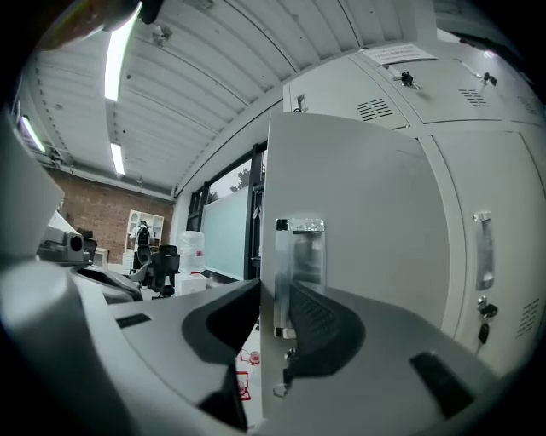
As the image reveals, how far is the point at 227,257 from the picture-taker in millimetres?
1734

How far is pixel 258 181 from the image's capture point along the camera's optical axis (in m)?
1.521

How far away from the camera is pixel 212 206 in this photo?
7.801 ft

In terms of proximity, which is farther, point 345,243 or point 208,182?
point 208,182

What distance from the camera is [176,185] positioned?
3.373 m

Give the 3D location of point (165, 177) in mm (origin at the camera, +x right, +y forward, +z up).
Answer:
(-3067, 2872, 1139)

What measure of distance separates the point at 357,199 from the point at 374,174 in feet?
0.132

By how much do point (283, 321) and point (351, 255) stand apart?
0.284 feet

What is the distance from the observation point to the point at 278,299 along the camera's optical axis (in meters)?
0.102

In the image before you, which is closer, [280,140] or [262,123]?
[280,140]

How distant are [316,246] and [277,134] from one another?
0.124m

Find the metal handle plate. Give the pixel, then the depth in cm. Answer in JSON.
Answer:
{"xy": [300, 255], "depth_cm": 10.7}

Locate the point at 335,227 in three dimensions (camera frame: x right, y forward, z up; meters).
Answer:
(0.054, 0.109, -0.009)

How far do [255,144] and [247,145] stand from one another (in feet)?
0.439

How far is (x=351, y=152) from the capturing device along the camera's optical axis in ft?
0.398

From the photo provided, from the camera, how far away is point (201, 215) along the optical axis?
2.587 meters

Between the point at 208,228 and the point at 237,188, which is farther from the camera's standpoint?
the point at 208,228

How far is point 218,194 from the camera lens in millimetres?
2300
